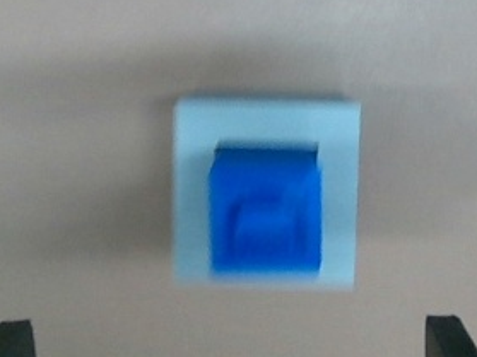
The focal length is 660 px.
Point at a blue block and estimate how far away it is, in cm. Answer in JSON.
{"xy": [264, 188], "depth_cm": 29.4}
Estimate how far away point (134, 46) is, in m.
0.405
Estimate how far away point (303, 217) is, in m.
0.293
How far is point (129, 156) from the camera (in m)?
0.410
